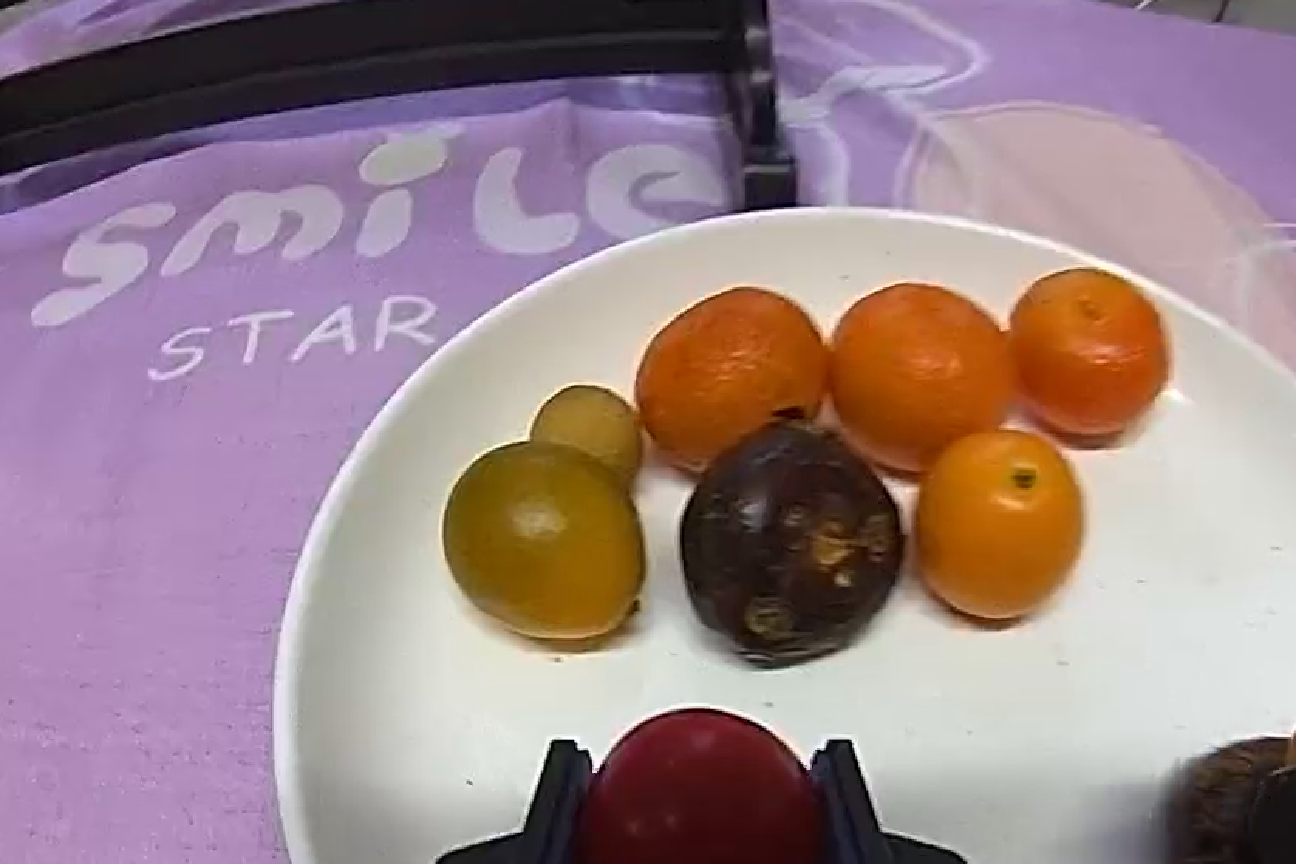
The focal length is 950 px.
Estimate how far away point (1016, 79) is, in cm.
34.3
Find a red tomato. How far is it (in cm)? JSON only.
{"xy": [696, 815], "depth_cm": 10.3}
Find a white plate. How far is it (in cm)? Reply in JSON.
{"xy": [1255, 571], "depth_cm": 20.9}
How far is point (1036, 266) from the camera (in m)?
0.243
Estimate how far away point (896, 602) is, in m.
0.203
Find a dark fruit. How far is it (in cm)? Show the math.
Location: (791, 535)
Edge pixels: (718, 632), (858, 457)
Size in the image = √((858 − 718)² + (632 − 457)²) = 224 px
Actual size ≈ 4.3 cm
Depth = focal length × actual size ÷ size in the image = 950 × 4.3 ÷ 224 = 18.2 cm
